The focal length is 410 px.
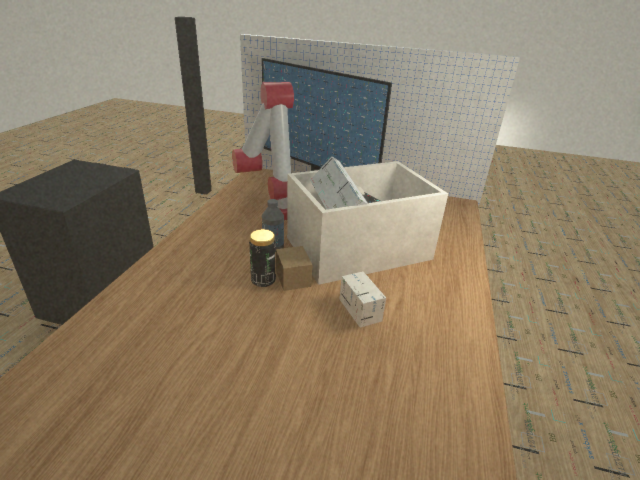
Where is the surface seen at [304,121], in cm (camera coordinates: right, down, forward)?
(-5.7, -43.7, 152.2)

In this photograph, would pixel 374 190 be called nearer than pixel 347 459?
No

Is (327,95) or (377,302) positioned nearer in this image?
(377,302)

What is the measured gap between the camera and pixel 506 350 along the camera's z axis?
217.2cm

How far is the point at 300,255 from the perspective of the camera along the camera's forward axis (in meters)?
1.11

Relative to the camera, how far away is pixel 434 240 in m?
1.22

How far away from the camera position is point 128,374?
33.06 inches

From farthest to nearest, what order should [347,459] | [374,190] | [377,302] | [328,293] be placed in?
[374,190] → [328,293] → [377,302] → [347,459]

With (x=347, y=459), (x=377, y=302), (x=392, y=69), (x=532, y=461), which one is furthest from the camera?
(x=532, y=461)

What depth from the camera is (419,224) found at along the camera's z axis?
1.16 meters

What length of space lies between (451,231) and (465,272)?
242mm

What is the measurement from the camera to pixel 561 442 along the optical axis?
1.73 m

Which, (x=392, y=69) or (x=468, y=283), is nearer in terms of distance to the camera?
(x=468, y=283)

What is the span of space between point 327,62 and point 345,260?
825mm

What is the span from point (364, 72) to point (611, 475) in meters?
1.83

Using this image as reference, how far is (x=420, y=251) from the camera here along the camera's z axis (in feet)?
4.00

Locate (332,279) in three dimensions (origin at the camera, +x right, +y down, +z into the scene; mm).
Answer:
(34, 109, 1135)

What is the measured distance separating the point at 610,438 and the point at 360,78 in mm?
1811

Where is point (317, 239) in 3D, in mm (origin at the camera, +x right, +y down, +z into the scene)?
(-7, -1, 1073)

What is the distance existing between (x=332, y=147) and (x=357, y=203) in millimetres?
497

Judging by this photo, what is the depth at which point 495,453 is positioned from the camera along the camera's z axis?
0.73 metres

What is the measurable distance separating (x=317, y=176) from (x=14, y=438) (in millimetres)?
873

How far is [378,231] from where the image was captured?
43.82 inches
